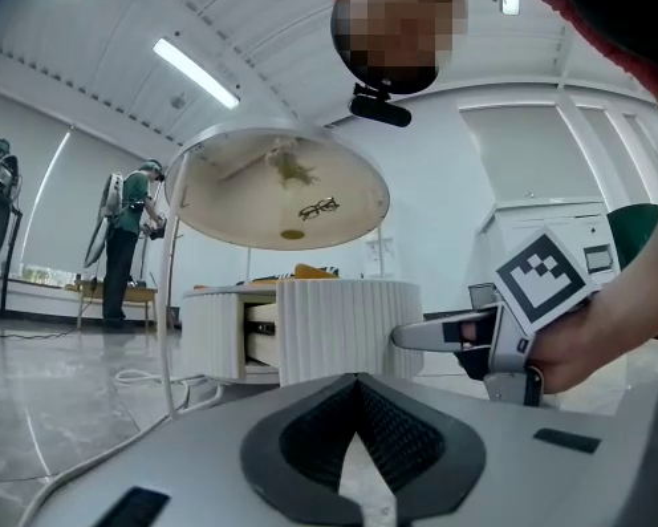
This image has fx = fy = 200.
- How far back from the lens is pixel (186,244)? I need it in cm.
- 290.8 centimetres
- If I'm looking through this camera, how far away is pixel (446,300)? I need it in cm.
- 155.1 centimetres
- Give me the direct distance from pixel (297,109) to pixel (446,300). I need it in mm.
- 3026 millimetres
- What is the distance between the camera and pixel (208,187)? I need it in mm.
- 411 millimetres
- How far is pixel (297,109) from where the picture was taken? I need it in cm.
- 247.2 centimetres
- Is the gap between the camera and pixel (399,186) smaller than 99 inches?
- Yes
